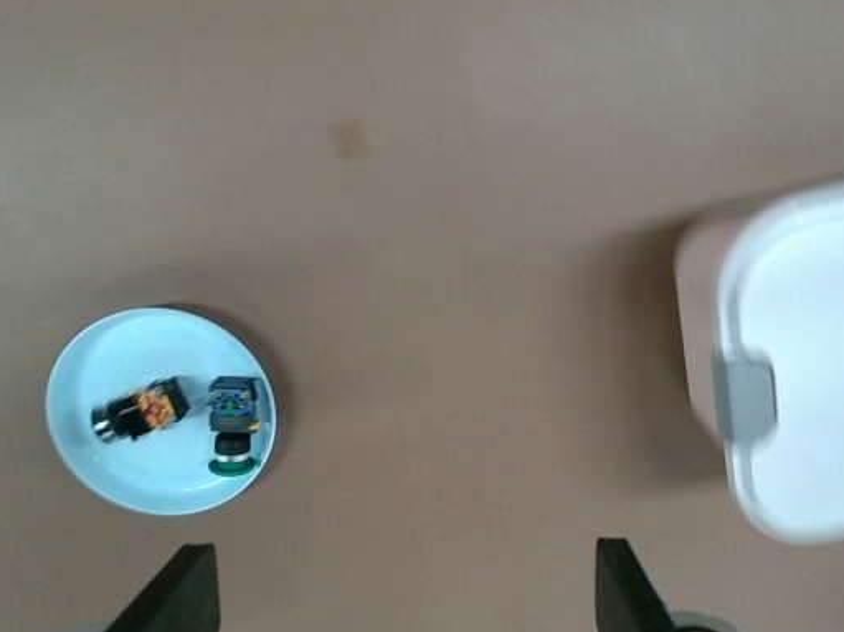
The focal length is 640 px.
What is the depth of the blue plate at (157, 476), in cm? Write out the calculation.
Actual span ≈ 18.4 cm
Edge pixels: (47, 411), (275, 411)
Span in the image = 275 - 47 = 228 px
Distance from the camera = focal length · actual span / span in the image = 640 · 18.4 / 228 = 51.6 cm
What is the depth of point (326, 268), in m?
0.52
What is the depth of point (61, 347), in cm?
52.9
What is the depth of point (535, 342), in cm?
55.0
